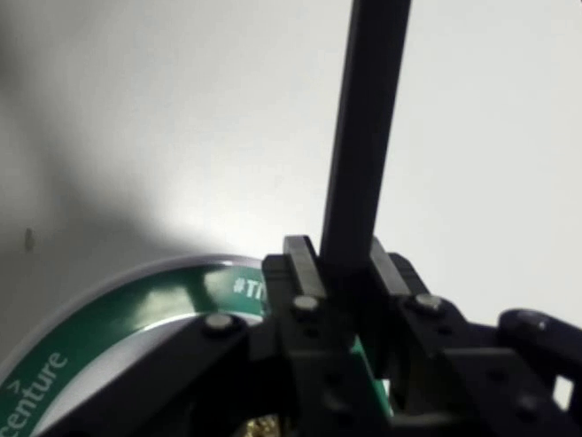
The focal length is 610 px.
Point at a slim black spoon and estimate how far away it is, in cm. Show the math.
Position in the image: (372, 70)
Edges: (342, 78), (397, 87)
Size in pixels = √((397 - 342)² + (87 - 78)²) = 56 px
Actual size ≈ 1.2 cm
Depth = focal length · actual size / size in pixels = 610 · 1.2 / 56 = 13.1 cm
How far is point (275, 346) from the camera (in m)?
0.122
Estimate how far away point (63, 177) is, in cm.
22.8
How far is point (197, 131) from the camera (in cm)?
25.0
